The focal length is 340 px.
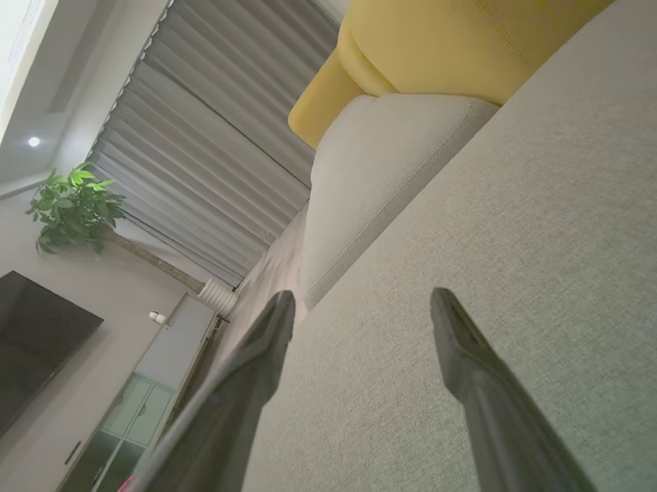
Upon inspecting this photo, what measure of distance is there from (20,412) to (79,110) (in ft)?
9.909

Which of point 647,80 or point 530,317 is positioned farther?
point 647,80

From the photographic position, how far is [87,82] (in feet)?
11.865

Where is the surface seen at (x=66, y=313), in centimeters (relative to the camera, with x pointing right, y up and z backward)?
(-202.5, -53.0, -270.1)

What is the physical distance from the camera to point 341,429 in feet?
0.836

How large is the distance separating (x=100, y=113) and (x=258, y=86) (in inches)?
65.50

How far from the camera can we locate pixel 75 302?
114.47 inches

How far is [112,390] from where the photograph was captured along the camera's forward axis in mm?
2528

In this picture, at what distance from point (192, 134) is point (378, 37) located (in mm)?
3221

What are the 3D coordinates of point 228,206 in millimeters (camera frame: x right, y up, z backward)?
(-1157, 454, -4114)

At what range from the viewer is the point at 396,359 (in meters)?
0.252

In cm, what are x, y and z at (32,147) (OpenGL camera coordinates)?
(-293.5, 97.1, -357.9)

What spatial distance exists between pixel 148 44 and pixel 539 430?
170.23 inches

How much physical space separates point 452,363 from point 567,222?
177 mm

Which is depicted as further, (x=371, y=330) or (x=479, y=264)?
(x=371, y=330)

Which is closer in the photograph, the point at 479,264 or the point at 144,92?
the point at 479,264

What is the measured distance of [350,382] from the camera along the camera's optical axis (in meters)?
0.282

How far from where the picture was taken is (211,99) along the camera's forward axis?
365.5cm

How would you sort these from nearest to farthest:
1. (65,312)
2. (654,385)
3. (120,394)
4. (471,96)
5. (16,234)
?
(654,385) < (471,96) < (120,394) < (65,312) < (16,234)

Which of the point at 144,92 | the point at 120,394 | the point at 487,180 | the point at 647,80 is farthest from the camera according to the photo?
the point at 144,92

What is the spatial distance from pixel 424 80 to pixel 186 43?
10.959 feet

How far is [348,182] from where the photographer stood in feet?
2.817

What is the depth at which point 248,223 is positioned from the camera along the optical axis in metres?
4.192
